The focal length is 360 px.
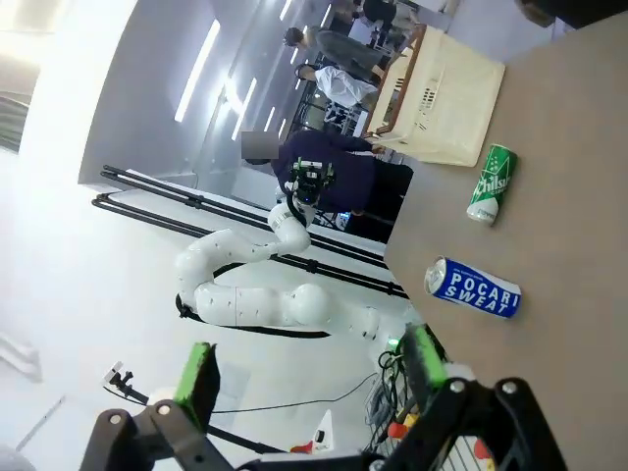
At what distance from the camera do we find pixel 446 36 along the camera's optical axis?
0.61 m

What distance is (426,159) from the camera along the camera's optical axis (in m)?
0.89

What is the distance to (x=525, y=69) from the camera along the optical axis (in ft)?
1.77

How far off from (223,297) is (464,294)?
65.1 cm

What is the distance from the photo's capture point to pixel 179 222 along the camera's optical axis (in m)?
1.59

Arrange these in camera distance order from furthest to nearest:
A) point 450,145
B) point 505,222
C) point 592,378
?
point 450,145
point 505,222
point 592,378

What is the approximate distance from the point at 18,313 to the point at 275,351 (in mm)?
1976

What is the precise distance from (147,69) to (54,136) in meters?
0.80

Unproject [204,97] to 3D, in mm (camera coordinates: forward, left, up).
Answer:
(3221, 1095, 1446)

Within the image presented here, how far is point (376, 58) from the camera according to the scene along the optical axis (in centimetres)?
269.3

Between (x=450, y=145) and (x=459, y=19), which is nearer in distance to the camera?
(x=450, y=145)

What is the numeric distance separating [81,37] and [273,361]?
2337mm

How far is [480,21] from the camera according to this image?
2.80m

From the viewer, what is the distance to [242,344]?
6.641 ft

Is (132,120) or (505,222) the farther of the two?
(132,120)

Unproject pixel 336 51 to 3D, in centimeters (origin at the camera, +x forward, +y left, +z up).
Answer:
(269.5, -18.6, 161.6)

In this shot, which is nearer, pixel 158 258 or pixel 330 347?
pixel 158 258

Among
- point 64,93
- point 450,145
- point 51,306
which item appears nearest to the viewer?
point 450,145

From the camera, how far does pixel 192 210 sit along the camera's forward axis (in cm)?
169.4

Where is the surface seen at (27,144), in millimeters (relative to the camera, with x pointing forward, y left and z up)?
(1672, 1836, 626)

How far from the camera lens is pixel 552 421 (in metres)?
0.28

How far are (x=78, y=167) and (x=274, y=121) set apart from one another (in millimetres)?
4115

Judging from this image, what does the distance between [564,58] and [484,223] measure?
332 millimetres
